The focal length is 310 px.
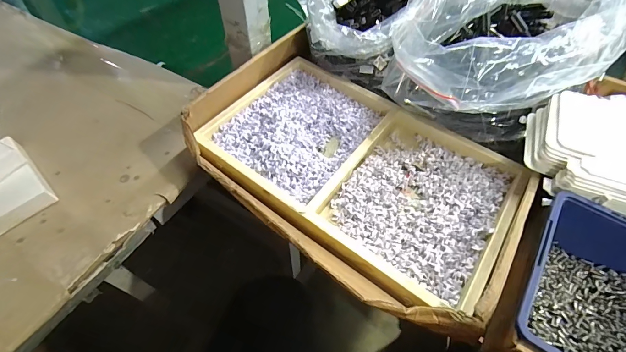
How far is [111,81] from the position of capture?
428 millimetres

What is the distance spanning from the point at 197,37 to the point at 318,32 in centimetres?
27.3

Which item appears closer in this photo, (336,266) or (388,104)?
(336,266)

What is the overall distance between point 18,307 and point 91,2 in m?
0.800

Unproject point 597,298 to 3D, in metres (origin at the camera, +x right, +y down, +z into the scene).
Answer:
(0.250, 0.108, 0.269)

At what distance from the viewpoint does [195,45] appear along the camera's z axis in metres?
0.522

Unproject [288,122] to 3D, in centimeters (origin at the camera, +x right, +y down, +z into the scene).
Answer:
(-2.8, -6.2, 35.5)

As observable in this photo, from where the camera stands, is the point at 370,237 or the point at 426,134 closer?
the point at 370,237

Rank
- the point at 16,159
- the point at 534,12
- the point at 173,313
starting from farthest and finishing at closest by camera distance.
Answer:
1. the point at 173,313
2. the point at 534,12
3. the point at 16,159

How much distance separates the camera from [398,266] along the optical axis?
0.282 meters

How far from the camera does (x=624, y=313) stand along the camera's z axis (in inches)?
10.13

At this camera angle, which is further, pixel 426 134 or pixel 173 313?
pixel 173 313

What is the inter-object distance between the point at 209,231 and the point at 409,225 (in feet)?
3.233

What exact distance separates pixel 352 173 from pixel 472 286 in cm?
15.4

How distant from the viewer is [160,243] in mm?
1076

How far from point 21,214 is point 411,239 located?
0.396 meters

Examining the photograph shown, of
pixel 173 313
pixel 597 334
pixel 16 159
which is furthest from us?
pixel 173 313

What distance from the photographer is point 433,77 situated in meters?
0.297

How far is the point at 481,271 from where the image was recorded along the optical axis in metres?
0.266

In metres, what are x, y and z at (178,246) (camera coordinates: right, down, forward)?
(-0.485, 0.256, 1.106)

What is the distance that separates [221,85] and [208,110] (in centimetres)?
3.2

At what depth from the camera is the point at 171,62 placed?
19.03 inches

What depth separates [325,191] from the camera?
31.4 centimetres
